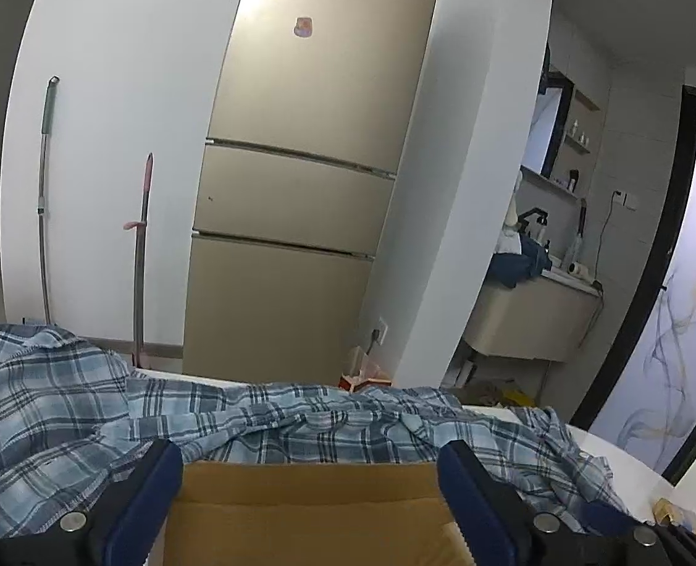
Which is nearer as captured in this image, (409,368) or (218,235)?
(218,235)

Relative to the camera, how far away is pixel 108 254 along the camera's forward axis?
131.4 centimetres

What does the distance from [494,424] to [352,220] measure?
0.778 m

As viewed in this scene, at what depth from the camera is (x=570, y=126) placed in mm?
1687

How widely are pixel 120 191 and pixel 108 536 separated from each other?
4.950 ft

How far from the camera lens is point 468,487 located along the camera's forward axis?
88 mm

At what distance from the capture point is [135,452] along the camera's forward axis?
0.717ft

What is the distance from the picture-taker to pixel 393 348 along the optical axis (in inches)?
56.98

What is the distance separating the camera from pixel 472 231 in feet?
4.175

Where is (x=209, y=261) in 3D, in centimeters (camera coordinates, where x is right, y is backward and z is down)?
(-36.9, -97.6, -6.4)

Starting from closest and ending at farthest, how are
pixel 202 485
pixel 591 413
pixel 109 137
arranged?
pixel 202 485 → pixel 109 137 → pixel 591 413

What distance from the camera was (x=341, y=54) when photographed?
34.45 inches

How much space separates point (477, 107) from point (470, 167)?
0.708ft

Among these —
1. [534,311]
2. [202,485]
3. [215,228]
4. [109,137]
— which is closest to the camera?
[202,485]

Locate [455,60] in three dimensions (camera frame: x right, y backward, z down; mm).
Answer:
(427, -1248, -868)

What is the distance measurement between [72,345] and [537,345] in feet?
5.694

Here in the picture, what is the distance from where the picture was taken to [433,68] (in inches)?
54.77

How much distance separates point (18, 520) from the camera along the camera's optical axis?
12.2cm

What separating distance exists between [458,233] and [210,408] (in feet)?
3.662

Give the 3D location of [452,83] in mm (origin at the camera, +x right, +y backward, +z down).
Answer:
(407, -1264, -764)

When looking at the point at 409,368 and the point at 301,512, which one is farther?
the point at 409,368

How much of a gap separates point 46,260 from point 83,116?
2.027 ft
